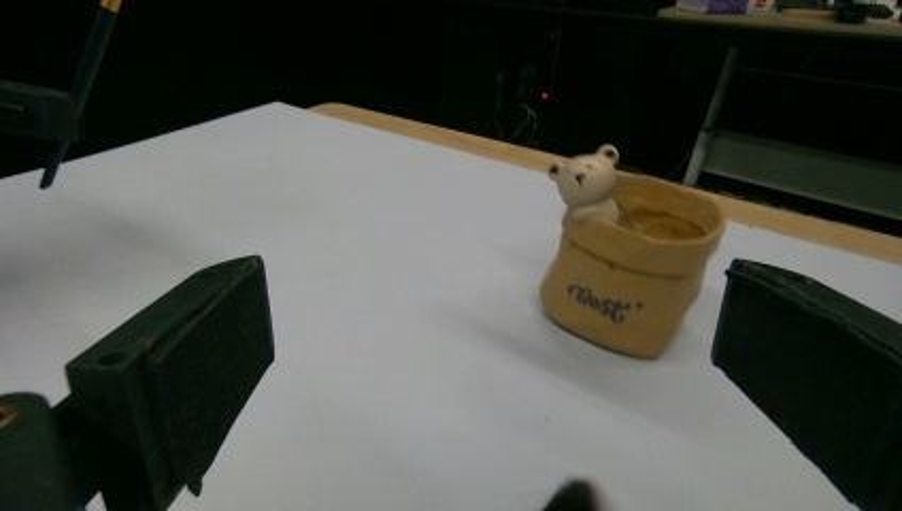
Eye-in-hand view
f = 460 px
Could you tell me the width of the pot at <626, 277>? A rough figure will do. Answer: 7 cm
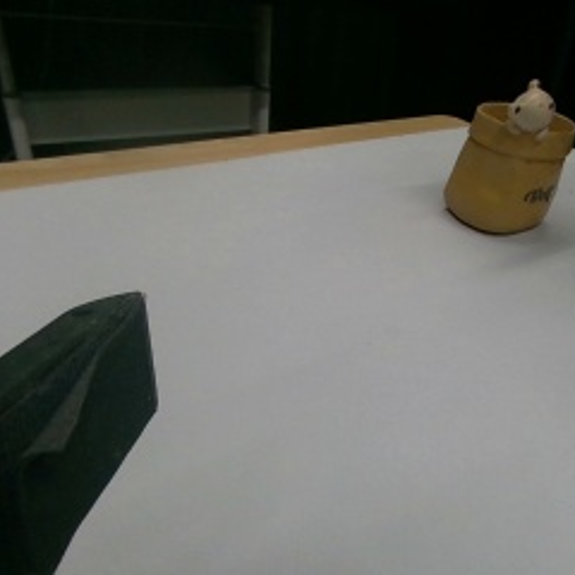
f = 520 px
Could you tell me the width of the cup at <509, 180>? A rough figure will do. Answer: 7 cm
